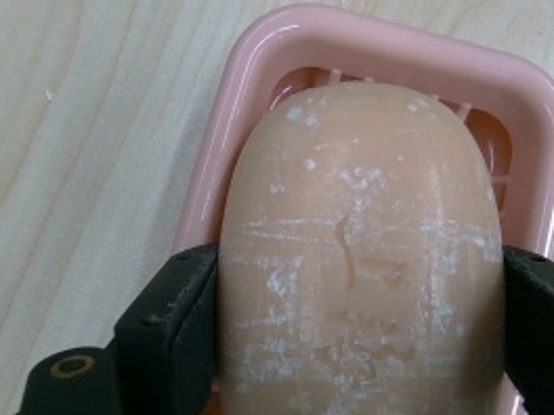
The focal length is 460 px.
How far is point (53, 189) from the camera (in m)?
0.13
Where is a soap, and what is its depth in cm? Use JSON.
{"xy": [359, 279], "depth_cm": 7.5}
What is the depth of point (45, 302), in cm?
13.1
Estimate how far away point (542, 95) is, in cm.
10.7
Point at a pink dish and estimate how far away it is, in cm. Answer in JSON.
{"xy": [540, 112], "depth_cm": 10.8}
